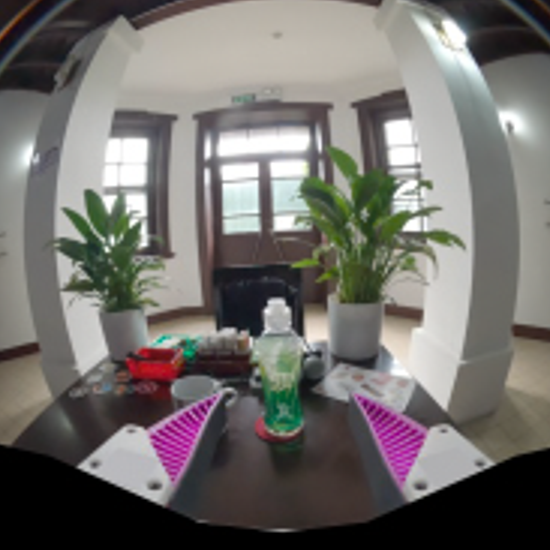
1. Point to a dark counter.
(x=278, y=470)
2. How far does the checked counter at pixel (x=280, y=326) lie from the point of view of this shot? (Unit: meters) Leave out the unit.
checked counter not found
